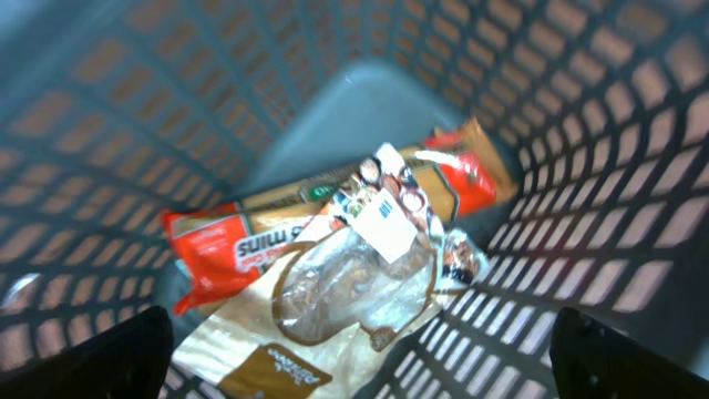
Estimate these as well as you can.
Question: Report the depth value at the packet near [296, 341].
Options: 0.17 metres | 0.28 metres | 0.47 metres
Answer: 0.28 metres

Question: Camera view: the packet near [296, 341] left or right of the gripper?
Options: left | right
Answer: left

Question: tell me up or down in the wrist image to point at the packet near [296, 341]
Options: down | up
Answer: down

